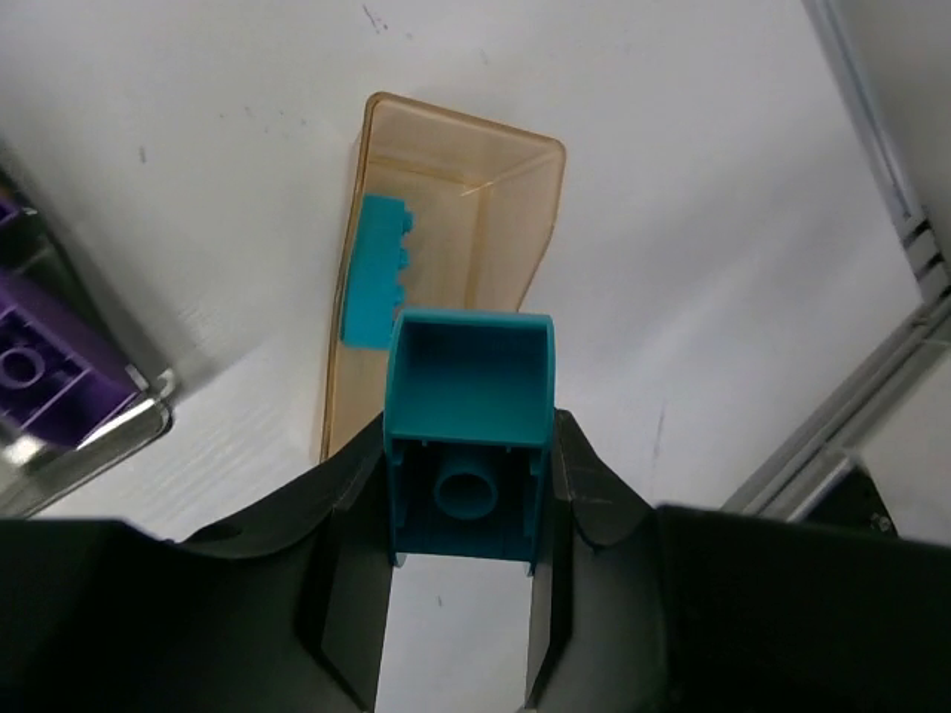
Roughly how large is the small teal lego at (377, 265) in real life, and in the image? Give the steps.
Real size ≈ 6.3 cm
Edge pixels: (368, 348), (386, 196)
Size in pixels = sqrt((386 - 368)^2 + (348 - 196)^2) = 153 px
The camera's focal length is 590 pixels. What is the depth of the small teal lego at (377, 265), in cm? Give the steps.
Distance = focal length * real size / size in pixels = 590 * 6.3 / 153 = 24.3 cm
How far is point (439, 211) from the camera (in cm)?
28.2
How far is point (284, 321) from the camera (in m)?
0.264
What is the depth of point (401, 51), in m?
0.267
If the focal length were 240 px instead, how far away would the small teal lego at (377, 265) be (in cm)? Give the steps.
Distance = focal length * real size / size in pixels = 240 * 6.3 / 153 = 9.9 cm
